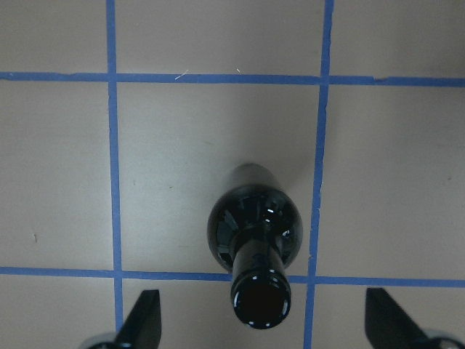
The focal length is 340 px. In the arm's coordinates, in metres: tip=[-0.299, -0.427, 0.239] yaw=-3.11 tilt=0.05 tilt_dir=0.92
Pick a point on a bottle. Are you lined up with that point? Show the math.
Bottle: at (254, 222)
Going straight down, the gripper lands at: (260, 296)
Gap right in the image ≈ 0.000 m
Gap up in the image ≈ 0.016 m
Image right, in the arm's axes = (cos(yaw), sin(yaw)) = (cos(-3.11), sin(-3.11)) = (-1.000, -0.032)
Image up, in the arm's axes = (-sin(yaw), cos(yaw)) = (0.032, -1.000)
Move = gap right * image right + gap up * image up = 0.000 * (-1.000, -0.032) + 0.016 * (0.032, -1.000) = (0.001, -0.016) m
Goal = tip + move = (-0.299, -0.427) + (0.001, -0.016) = (-0.298, -0.443) m
Length of the move = sqrt(0.001^2 + (-0.016)^2) = 0.016 m
Lined up (within 0.02 m)? 0.016 < 0.02, so yes
